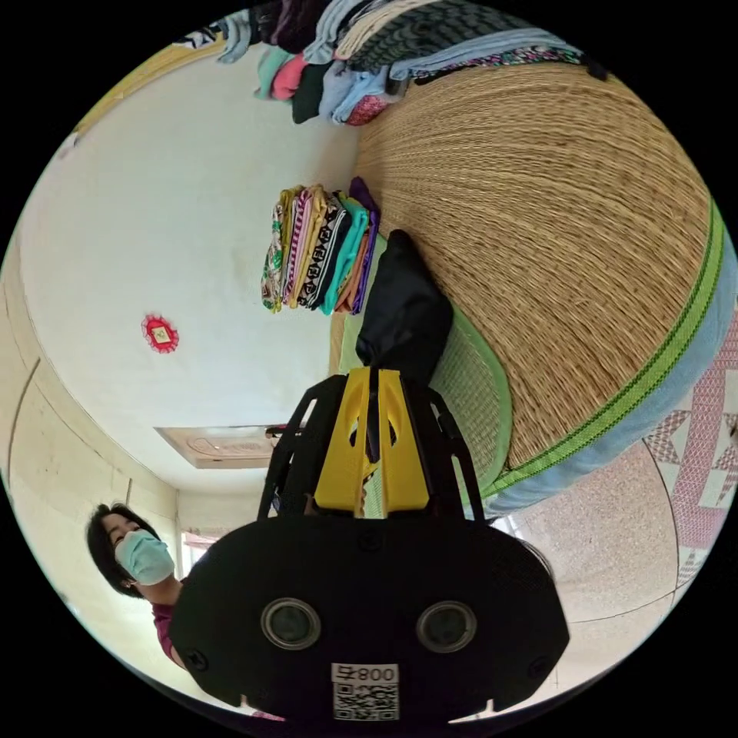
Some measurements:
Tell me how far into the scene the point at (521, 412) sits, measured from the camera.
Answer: around 17.4 centimeters
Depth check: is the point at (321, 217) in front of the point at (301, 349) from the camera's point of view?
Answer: yep
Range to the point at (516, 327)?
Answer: around 17.9 centimeters
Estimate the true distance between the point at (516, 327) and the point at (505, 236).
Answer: around 9.9 centimeters
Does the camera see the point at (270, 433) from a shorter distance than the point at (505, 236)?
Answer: nope
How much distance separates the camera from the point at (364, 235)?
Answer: around 53.0 centimeters
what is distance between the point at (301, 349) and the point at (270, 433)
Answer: around 112.6 centimeters
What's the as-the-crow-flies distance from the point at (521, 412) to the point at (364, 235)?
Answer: around 57.8 centimeters
